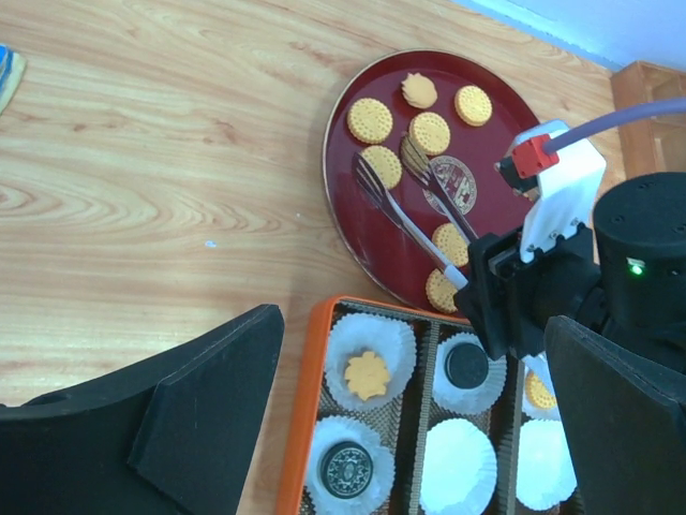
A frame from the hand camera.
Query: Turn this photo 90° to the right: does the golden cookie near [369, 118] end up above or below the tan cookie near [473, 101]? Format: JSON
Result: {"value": "above"}
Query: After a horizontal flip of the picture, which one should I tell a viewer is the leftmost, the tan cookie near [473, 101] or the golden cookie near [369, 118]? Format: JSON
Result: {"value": "the tan cookie"}
